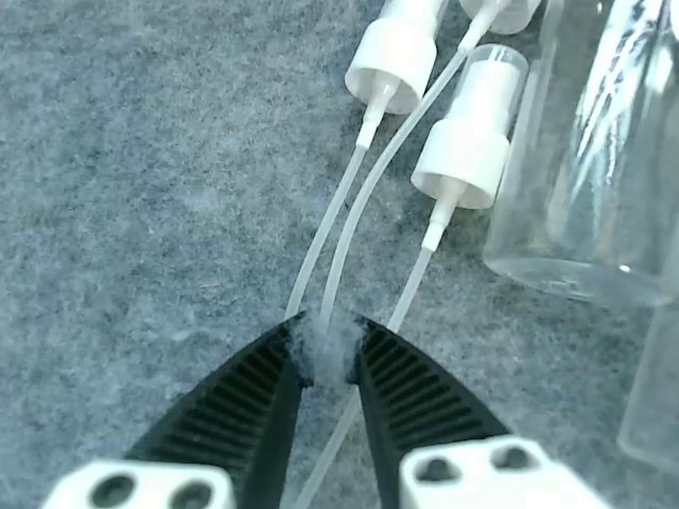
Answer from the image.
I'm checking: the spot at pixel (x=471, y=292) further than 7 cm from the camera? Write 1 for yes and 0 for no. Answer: 1
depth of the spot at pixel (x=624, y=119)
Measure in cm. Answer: 10.9 cm.
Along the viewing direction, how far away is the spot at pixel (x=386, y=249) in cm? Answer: 14.3 cm.
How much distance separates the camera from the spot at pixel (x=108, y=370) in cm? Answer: 14.8 cm.
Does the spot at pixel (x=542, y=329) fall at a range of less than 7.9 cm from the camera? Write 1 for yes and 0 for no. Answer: 0
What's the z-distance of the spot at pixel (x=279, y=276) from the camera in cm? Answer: 14.6 cm.
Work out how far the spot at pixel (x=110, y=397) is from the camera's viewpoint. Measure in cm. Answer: 14.6 cm.
